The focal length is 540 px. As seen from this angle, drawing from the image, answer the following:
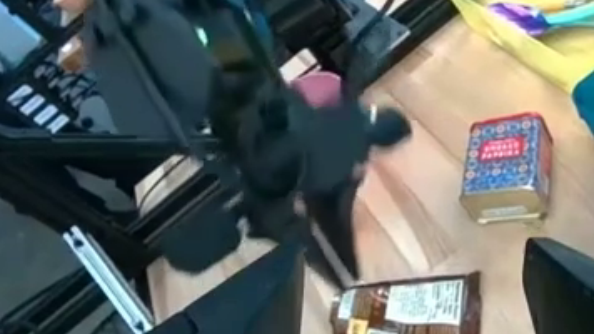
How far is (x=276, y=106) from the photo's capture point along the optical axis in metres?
0.329

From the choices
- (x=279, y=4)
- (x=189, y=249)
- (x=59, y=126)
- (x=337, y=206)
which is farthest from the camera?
(x=59, y=126)

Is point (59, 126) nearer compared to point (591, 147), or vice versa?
point (591, 147)

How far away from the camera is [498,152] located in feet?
1.431

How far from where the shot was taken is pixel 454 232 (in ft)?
1.538

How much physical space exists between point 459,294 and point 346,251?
0.114m

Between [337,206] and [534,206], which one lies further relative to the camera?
[534,206]

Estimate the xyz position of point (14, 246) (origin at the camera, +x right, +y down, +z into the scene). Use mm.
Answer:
(-1510, 430, 3161)

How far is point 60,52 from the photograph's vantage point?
1631mm

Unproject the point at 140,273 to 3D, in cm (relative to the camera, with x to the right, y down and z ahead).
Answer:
(-19.2, 13.3, 71.4)

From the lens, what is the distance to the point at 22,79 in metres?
1.692

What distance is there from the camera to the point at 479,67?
580mm

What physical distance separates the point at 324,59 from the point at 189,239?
382mm

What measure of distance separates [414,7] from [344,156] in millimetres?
449

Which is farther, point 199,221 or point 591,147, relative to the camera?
point 591,147

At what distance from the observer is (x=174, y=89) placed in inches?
10.88

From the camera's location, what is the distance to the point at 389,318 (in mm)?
437

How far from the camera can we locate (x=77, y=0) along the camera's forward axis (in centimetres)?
172.9

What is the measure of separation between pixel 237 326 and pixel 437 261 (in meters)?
0.416

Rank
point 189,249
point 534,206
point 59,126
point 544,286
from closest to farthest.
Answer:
point 544,286, point 189,249, point 534,206, point 59,126

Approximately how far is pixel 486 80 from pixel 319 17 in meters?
0.193

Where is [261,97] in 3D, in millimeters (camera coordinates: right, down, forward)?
(-20, -41, 328)

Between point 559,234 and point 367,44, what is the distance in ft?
1.194
